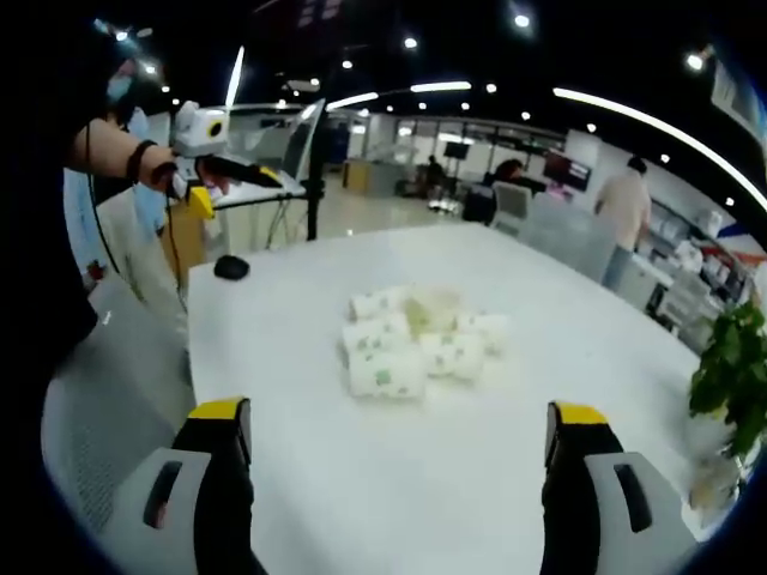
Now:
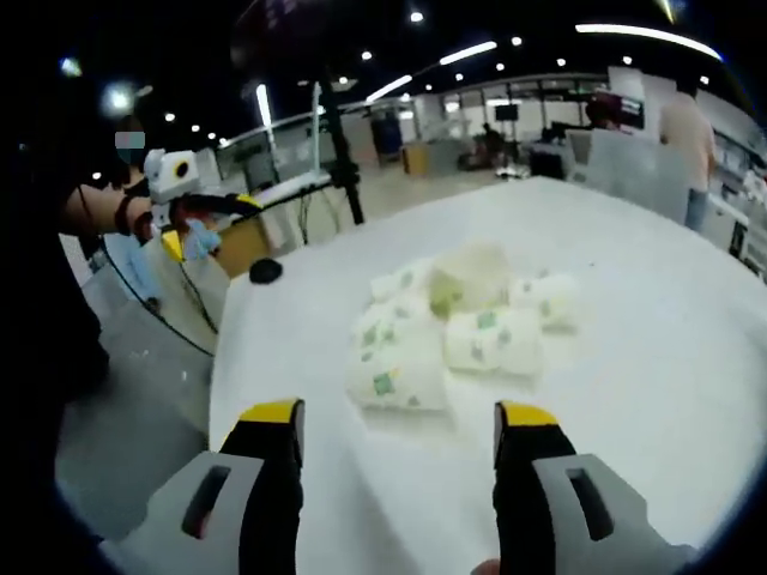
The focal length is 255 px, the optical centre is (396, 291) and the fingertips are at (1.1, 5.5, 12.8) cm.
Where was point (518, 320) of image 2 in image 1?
[469, 342]
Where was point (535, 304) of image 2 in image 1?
[478, 333]
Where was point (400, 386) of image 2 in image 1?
[394, 380]
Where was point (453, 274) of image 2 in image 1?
[425, 306]
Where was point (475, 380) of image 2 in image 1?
[432, 381]
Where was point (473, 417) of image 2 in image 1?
[434, 404]
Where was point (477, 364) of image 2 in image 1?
[437, 369]
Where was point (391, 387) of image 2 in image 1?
[389, 380]
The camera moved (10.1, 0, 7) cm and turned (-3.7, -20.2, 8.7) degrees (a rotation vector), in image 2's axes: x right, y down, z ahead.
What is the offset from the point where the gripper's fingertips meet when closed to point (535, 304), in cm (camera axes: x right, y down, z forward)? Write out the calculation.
Match in image 1: (478, 333)
Lens distortion: too large to triangulate
Depth ≈ 21.7 cm
Right of the camera ≈ 13.2 cm
Down from the camera ≈ 1.3 cm
Offset = (right, down, depth) - fingertips = (13.2, 1.3, 21.7) - (1.1, 5.5, 12.8) = (12.1, -4.2, 8.9) cm
Would closing now pinch that exact spot? no
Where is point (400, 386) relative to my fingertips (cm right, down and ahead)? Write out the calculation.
Match in image 1: (394, 380)
Lens distortion: small
Without the rotation = (394, 380) rotated by (3.7, 20.2, -8.7) degrees = (500, 360)
Shift in x = 500 - 400 = 100 px
Pixels from centre = 500 - 396 = 104 px
Depth = (focal length × move right - pixels from centre × move ahead) / shift = (255 × 10.1 - 104 × 7) / 100 = (2575.5 - 728) / 100 = 1847.5 / 100 = 18.5 cm
Right of the camera ≈ 0.3 cm
Down from the camera ≈ 7.3 cm
Offset = (right, down, depth) - fingertips = (0.3, 7.3, 18.5) - (1.1, 5.5, 12.8) = (-0.8, 1.8, 5.7) cm
Would closing now pinch that exact spot? no
